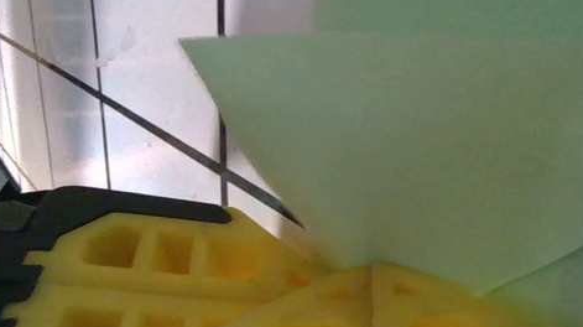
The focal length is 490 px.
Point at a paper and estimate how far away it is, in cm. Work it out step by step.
Location: (463, 160)
Endpoints: (463, 282), (471, 39)
Size in pixels = √((471 − 463)² + (282 − 39)²) = 243 px
Actual size ≈ 4.2 cm
Distance from the camera = focal length × actual size / size in pixels = 490 × 4.2 / 243 = 8.5 cm
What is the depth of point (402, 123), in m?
0.087
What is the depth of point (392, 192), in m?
0.091
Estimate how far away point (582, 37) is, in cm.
6.6
